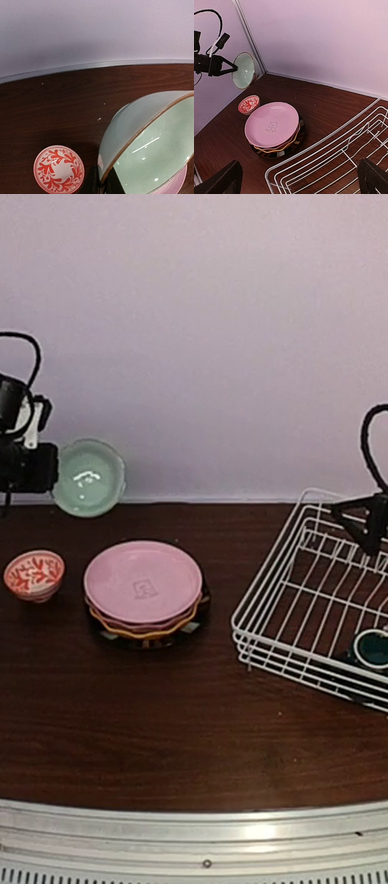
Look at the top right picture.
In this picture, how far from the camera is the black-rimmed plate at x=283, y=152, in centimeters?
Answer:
42.1
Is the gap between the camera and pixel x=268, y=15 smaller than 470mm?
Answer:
no
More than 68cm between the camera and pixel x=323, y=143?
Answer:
no
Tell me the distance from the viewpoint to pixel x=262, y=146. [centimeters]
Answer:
41.0
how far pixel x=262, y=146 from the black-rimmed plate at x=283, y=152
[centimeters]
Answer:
7.4
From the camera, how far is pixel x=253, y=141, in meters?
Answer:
0.430
